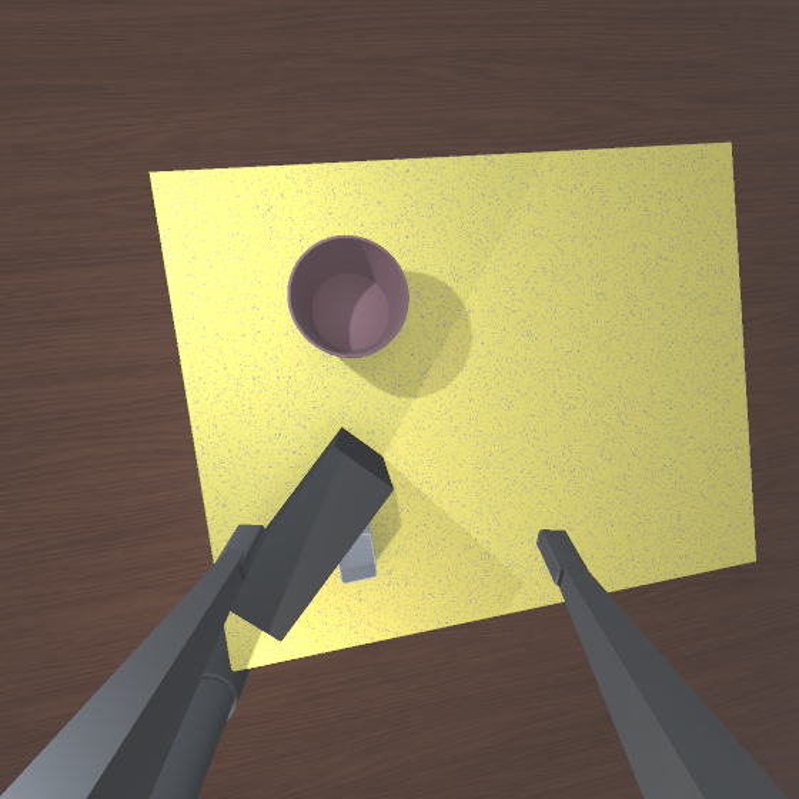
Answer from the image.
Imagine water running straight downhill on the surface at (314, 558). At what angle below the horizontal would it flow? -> About 0 deg
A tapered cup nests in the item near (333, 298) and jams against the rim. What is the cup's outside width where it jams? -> About 143mm
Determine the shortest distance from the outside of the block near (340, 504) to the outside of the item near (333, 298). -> About 100mm
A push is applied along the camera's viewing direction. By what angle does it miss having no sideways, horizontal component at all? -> About 7 deg
